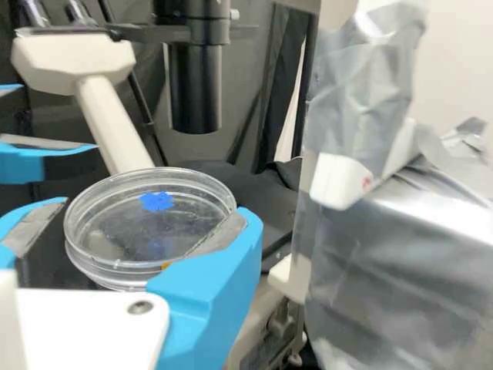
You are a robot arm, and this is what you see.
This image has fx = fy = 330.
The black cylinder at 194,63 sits ten inches from the camera.
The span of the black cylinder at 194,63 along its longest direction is three inches.
